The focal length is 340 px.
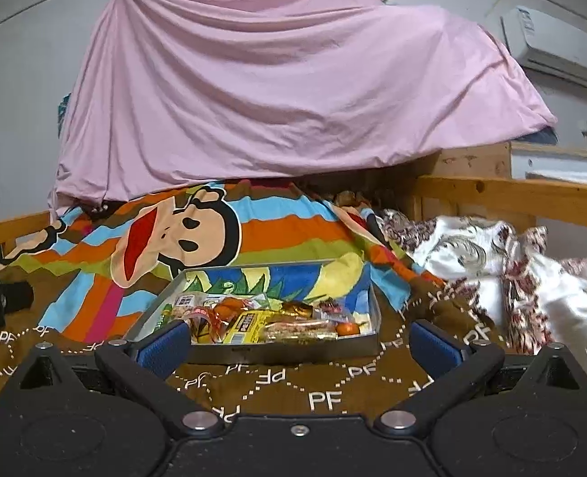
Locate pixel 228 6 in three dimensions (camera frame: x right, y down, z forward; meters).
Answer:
(-0.251, -0.881, 1.044)

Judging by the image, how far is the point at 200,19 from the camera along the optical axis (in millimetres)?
936

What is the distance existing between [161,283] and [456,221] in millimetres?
566

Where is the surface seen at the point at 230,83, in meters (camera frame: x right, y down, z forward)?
(-0.189, -0.459, 0.918)

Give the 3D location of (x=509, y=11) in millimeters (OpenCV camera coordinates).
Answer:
(1019, -1084, 1078)

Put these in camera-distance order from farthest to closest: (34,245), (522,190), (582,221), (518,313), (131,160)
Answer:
1. (131,160)
2. (34,245)
3. (522,190)
4. (582,221)
5. (518,313)

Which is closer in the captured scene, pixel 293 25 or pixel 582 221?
pixel 582 221

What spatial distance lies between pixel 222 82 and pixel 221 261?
564mm

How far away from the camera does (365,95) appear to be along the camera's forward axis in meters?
0.809

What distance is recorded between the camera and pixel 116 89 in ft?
3.355

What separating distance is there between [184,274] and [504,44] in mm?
1701

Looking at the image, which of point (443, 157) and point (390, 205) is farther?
point (390, 205)

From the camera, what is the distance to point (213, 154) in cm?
93.8

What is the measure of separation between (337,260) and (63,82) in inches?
54.69

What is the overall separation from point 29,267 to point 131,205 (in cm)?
36.5

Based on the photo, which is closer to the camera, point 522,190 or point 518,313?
point 518,313

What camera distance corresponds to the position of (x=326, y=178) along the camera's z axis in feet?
3.261

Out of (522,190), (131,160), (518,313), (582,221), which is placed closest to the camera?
(518,313)

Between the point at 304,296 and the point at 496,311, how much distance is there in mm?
317

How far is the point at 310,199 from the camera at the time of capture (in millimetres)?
865

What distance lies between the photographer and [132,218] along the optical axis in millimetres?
807

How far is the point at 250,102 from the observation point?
89.4 centimetres

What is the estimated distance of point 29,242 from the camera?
2.227 feet
